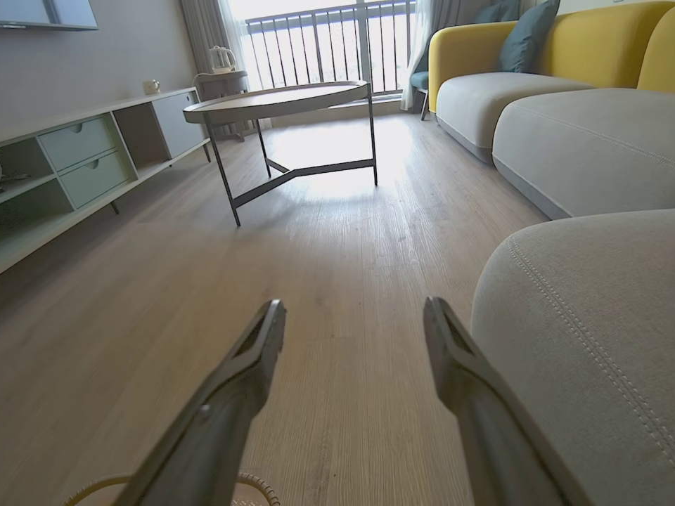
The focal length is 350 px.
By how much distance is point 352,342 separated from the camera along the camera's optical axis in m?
0.794

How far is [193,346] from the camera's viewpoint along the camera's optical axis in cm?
86.9

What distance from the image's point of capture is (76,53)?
1825 millimetres

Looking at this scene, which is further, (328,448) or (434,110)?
(434,110)

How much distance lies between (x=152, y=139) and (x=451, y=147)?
1.678m

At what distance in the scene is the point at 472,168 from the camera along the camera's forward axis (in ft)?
5.441

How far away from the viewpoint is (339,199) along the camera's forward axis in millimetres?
1563

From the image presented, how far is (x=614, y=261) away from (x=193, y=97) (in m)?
2.501

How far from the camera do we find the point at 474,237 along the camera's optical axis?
1.108 meters

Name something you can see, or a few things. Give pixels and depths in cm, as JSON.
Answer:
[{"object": "round coffee table", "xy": [282, 102], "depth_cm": 123.5}, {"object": "yellow-backed sofa", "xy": [604, 133], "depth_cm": 81.0}]

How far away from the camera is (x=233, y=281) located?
1.099m

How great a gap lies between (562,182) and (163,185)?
2099 millimetres

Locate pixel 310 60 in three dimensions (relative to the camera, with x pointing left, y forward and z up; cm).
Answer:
(25.4, 327.4, 182.7)

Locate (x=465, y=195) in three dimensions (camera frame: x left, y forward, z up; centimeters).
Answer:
(-52.2, 139.2, 23.3)

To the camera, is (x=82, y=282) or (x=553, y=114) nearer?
(x=553, y=114)

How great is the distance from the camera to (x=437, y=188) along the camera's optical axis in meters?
1.502

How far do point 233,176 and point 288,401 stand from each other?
1.696 meters

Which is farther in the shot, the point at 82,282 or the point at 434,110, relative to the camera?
the point at 434,110
